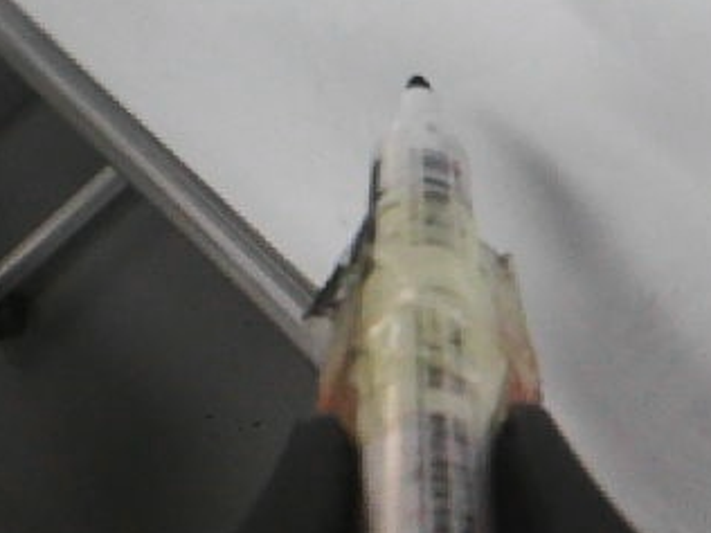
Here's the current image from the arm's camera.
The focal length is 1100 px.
depth to the marker at x=430, y=291 = 4.9 inches
measured depth of the surface at x=658, y=275 = 8.6 inches
the surface at x=511, y=428 z-depth = 4.3 inches
